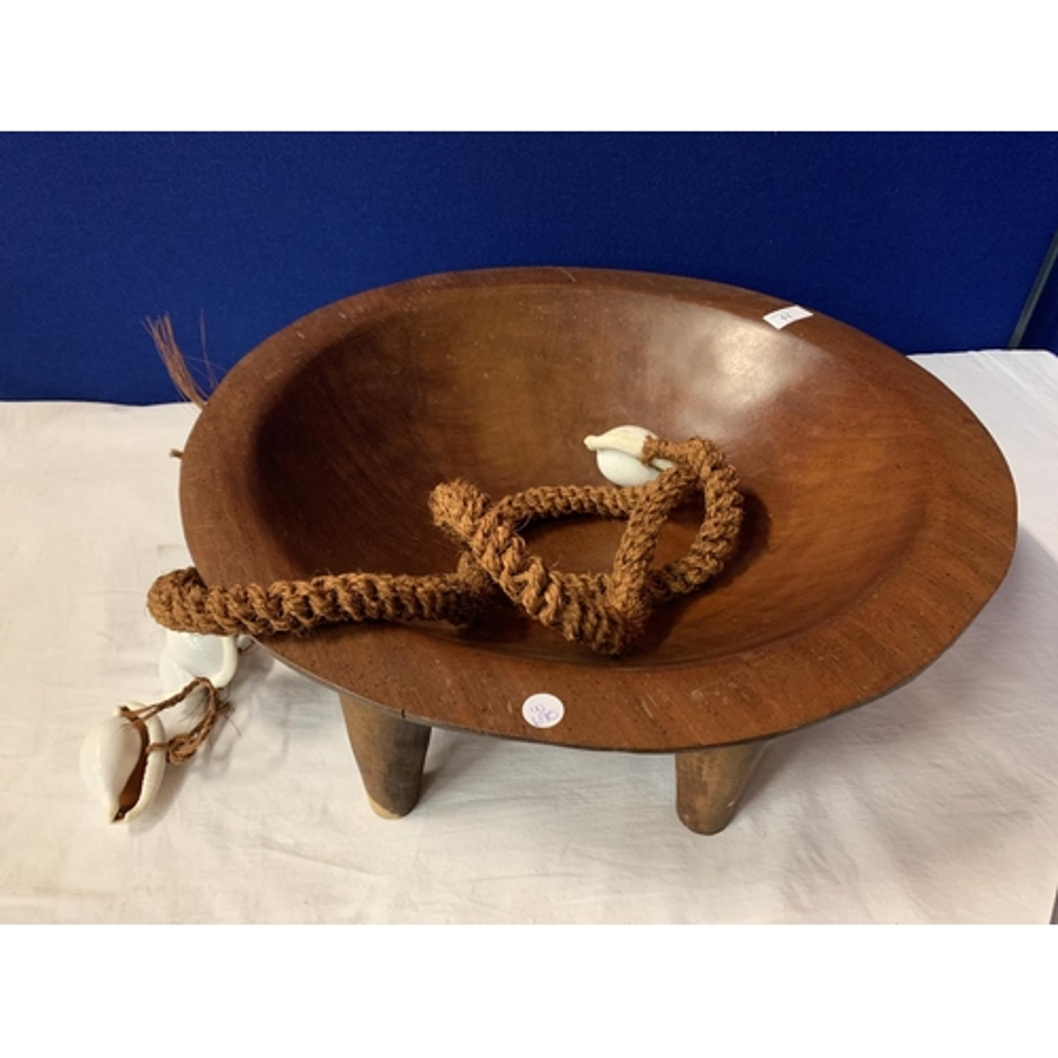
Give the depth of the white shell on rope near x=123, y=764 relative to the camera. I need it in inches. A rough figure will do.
Roughly 30 in.

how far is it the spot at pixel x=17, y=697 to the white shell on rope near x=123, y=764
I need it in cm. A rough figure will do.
I'd say 11 cm.

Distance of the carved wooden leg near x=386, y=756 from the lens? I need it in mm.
Close to 730 mm.

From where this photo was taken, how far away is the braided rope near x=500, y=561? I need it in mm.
678 mm from the camera.

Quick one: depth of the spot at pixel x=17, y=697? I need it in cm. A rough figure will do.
Close to 84 cm.

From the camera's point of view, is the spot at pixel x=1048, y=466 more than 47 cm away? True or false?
true

